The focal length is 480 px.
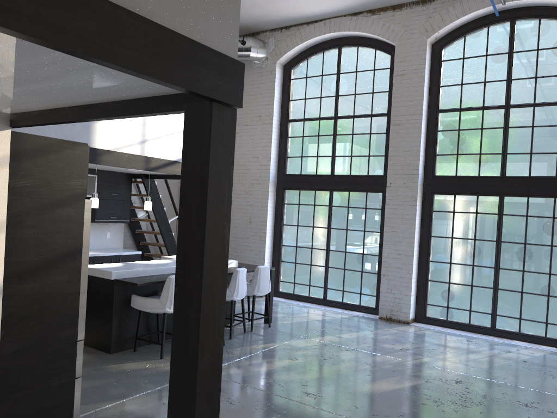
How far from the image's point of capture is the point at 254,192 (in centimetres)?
991

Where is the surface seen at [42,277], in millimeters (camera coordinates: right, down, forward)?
(-1670, 434, 3408)

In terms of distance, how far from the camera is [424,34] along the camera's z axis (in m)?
8.01

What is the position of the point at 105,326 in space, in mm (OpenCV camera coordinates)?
(-2010, 1278, 5614)

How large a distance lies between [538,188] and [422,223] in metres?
1.83

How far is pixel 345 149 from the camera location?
913 centimetres

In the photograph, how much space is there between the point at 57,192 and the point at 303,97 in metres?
6.91

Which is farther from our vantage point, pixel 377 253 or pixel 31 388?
pixel 377 253

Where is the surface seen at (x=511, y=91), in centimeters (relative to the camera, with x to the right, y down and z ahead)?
(365, -196, 755)

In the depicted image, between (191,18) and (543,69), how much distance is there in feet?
23.4

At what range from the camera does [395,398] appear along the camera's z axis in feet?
15.5

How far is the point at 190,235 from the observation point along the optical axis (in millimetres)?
2006

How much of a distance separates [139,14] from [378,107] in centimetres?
761

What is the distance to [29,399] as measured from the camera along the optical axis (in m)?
3.38

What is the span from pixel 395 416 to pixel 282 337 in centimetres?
266

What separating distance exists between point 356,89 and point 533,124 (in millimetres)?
3103

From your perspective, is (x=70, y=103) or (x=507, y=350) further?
(x=507, y=350)

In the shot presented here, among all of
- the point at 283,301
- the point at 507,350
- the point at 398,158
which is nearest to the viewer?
the point at 507,350

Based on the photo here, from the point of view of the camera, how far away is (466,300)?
7.85 meters

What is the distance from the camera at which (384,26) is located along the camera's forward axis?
840 cm

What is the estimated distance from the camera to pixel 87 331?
19.0ft

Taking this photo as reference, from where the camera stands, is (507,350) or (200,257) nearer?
(200,257)

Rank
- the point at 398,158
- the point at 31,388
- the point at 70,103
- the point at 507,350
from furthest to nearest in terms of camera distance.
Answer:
the point at 398,158
the point at 507,350
the point at 31,388
the point at 70,103
